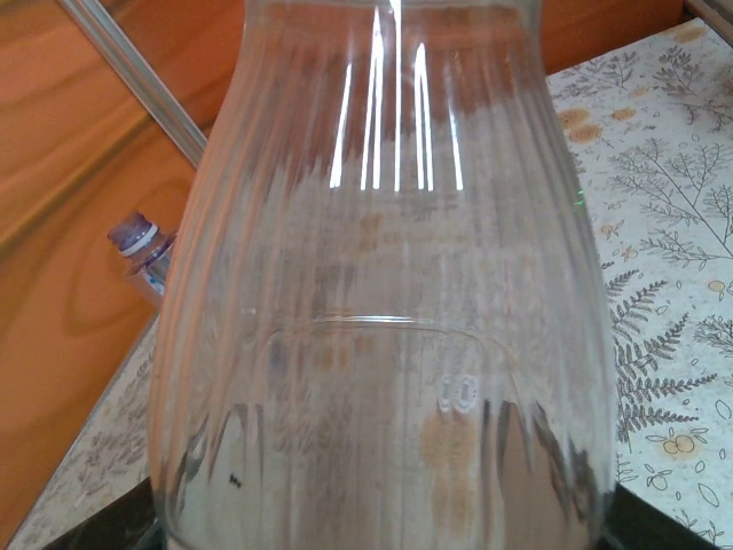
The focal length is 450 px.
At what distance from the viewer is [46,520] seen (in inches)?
16.67

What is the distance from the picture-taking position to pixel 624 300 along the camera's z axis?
0.29 metres

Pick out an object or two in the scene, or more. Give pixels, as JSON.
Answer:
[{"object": "clear ribbed bottle", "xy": [389, 298]}]

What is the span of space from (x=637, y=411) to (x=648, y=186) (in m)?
0.20

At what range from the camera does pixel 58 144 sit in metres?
0.60

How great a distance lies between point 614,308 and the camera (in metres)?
0.29

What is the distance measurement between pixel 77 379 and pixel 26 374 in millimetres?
57

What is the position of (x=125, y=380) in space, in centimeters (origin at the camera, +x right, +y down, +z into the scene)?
(-29.2, 12.9, 53.6)

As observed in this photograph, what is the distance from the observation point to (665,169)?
355mm

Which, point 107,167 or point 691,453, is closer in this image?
point 691,453

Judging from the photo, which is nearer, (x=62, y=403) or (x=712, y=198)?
(x=712, y=198)

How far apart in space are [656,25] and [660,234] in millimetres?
391

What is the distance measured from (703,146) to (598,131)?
97 mm

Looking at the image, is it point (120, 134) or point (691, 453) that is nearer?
point (691, 453)

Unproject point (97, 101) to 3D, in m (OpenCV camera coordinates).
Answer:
(-0.400, -0.257, 0.658)

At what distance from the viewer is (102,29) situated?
65.8 cm

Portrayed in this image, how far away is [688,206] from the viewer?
31.8 cm

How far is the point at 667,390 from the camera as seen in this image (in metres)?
0.24
